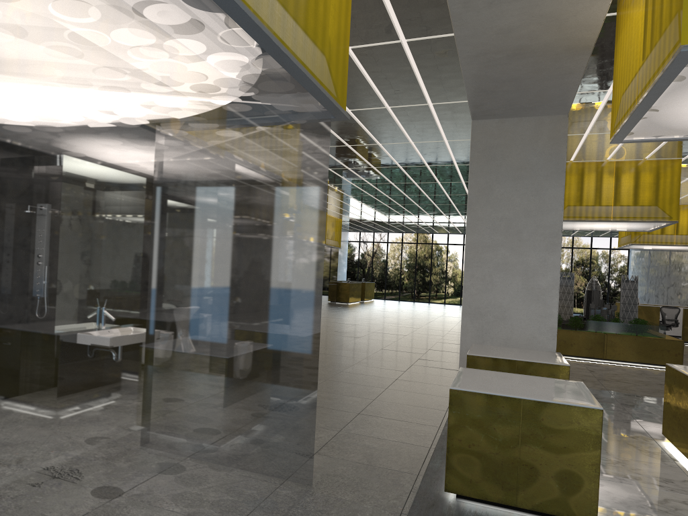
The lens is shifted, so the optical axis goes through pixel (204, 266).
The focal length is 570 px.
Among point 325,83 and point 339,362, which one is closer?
point 325,83

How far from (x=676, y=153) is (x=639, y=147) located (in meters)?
1.40

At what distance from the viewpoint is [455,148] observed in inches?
637

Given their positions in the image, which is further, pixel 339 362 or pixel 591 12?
pixel 339 362

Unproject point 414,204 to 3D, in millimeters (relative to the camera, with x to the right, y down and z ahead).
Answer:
(10766, -3190, 29431)

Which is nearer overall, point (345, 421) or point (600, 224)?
point (345, 421)

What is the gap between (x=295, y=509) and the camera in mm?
5386

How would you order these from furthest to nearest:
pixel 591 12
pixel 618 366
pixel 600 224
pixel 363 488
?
pixel 600 224
pixel 618 366
pixel 591 12
pixel 363 488

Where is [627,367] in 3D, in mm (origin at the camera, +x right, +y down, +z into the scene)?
(11915, 2835, 16185)

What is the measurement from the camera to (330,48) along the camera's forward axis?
5.41 metres

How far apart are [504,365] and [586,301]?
15.2m

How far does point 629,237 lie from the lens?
84.3 ft

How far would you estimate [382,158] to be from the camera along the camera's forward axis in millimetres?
18165

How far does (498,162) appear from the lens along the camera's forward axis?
36.2ft

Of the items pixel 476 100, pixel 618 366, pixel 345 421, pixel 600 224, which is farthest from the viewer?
pixel 600 224

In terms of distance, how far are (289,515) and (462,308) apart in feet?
24.7

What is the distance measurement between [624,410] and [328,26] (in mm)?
9598

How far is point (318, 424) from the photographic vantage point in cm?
839

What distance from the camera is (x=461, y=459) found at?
5.71 meters

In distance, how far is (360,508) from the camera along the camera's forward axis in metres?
5.48

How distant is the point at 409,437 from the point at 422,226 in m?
36.6

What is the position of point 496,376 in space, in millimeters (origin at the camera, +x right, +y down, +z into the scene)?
(3342, 1258, 6569)

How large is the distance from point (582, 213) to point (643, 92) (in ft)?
43.3
